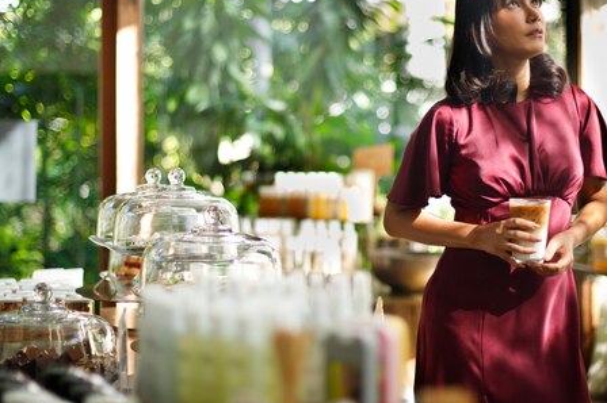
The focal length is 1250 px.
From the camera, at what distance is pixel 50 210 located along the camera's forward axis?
630 cm

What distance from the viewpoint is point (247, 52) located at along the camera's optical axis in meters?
6.37

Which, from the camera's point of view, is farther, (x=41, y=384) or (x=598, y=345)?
(x=598, y=345)

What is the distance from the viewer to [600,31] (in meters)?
6.23

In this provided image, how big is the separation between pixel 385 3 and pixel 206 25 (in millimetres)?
927

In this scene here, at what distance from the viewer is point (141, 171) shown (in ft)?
20.4

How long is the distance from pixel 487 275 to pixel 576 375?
25 cm

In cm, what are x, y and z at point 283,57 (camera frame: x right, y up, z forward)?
(-10, 74, 640)

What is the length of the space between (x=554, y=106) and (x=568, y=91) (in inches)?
2.8

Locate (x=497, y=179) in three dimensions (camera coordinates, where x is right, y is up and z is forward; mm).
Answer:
(368, 42, 2364)

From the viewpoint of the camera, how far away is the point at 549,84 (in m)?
2.43

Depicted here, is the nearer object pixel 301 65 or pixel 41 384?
pixel 41 384

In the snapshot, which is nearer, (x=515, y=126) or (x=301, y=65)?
(x=515, y=126)

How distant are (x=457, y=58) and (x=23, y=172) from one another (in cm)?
420

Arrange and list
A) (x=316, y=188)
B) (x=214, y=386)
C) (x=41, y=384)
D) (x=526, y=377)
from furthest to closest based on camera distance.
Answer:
(x=316, y=188) > (x=526, y=377) > (x=41, y=384) > (x=214, y=386)

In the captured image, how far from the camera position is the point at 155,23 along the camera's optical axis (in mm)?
6303

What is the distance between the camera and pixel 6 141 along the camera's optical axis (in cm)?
628

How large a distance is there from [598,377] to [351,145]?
1710mm

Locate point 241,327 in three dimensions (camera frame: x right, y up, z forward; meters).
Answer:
(-0.06, -0.12, 1.20)

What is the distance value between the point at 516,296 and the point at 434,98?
13.8 ft

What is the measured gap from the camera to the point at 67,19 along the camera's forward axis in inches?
248

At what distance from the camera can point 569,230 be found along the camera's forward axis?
2.39m

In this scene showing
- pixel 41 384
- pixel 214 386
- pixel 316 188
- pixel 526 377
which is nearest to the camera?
pixel 214 386
